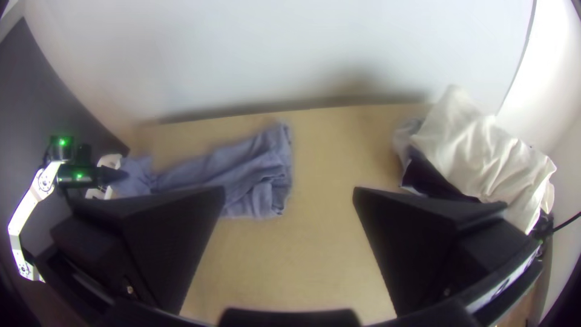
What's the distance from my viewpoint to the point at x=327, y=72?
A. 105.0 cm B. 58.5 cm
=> B. 58.5 cm
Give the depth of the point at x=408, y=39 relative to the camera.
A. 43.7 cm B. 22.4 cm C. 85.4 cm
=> A. 43.7 cm
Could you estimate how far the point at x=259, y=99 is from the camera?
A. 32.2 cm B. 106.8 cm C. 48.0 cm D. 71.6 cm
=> D. 71.6 cm
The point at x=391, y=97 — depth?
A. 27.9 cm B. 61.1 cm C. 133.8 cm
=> B. 61.1 cm
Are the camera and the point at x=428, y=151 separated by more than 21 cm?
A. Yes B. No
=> A. Yes
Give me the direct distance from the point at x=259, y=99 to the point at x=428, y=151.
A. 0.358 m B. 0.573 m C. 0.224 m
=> B. 0.573 m
